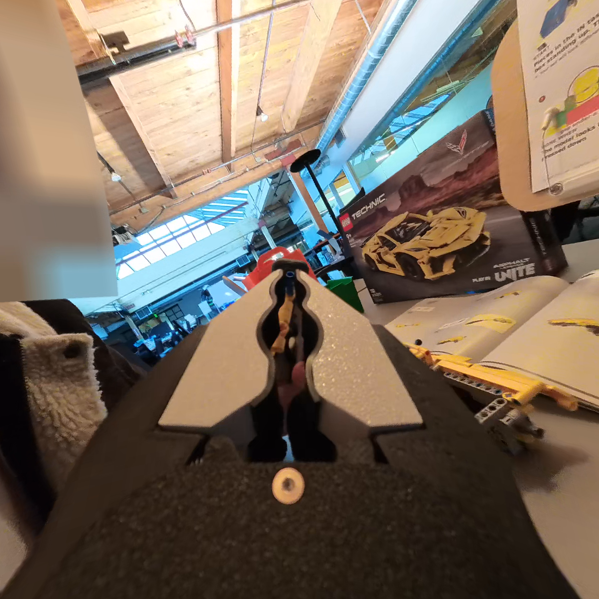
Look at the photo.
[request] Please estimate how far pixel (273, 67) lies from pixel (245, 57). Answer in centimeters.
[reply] Estimated: 54.5 cm.
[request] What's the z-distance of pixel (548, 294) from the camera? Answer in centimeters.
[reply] 33.3 cm.
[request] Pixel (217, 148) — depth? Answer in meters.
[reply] Somewhere near 4.690 m.
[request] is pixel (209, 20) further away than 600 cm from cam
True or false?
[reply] false
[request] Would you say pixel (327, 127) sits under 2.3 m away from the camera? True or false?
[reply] false
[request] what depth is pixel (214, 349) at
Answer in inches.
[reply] Around 3.3 in.
